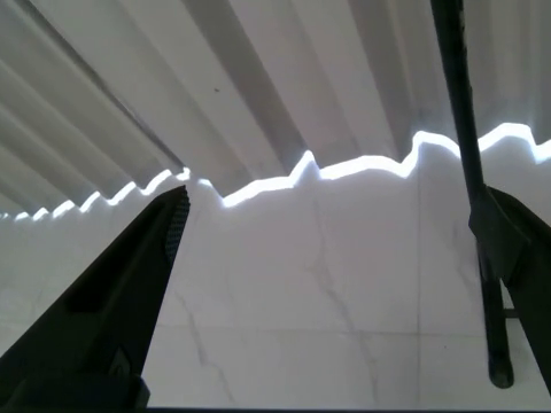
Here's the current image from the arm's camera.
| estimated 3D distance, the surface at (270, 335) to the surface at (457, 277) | 46.4 centimetres |
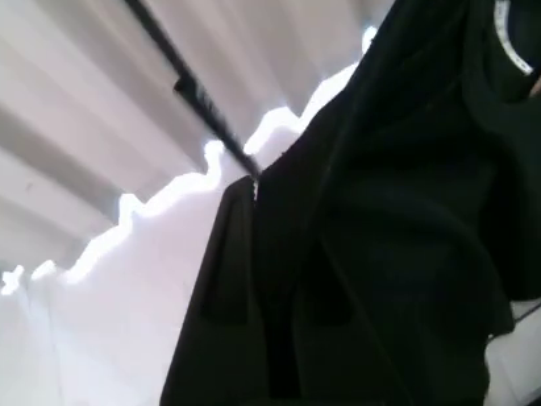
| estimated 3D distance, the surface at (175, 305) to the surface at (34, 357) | 54.2 centimetres |
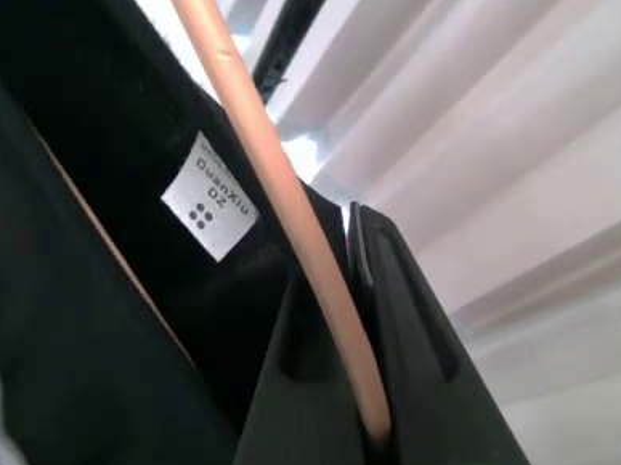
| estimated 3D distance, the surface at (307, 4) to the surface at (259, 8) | 86.2 centimetres |
